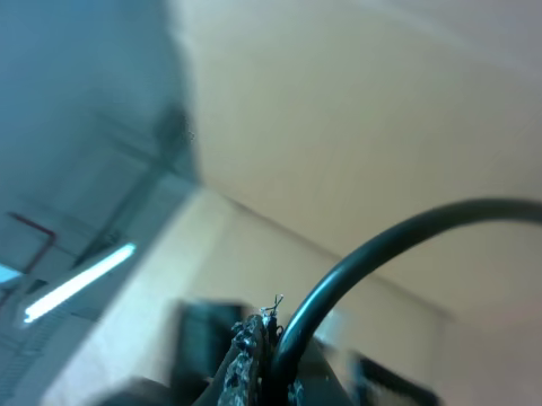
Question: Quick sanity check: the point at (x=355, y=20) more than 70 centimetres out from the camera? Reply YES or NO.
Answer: NO.

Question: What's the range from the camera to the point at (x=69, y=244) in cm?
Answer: Around 297.6 centimetres.

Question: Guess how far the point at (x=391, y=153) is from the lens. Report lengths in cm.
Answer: Around 55.7 centimetres.

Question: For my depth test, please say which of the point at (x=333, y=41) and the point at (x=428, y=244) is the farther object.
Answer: The point at (x=428, y=244).

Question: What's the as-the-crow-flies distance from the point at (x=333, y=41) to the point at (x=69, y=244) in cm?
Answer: Around 308.5 centimetres.

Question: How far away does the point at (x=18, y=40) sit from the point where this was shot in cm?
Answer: Around 229.2 centimetres.

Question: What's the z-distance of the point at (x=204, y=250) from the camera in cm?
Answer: Around 106.7 centimetres.

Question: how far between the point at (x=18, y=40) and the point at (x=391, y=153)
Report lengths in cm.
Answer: Around 262.3 centimetres.

